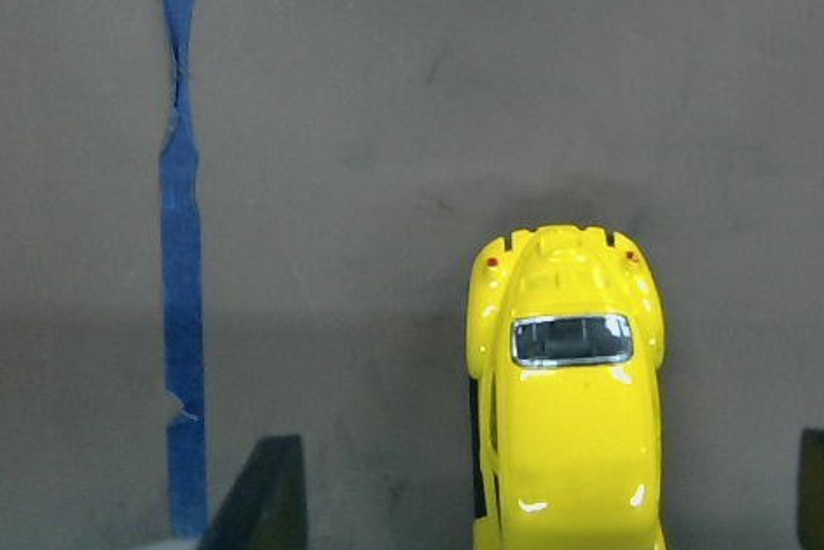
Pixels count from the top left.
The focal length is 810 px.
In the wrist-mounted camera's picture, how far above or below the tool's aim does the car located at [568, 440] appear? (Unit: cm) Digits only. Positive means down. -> -0.7
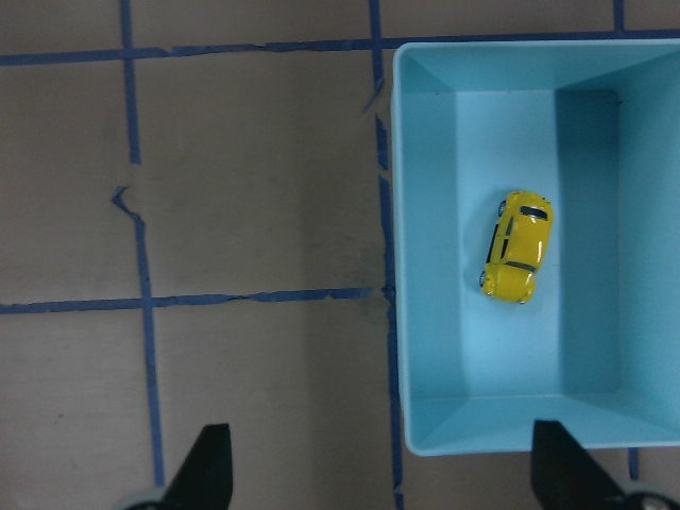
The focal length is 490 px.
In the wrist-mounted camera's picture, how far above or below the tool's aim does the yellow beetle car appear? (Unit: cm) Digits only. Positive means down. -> -4.0
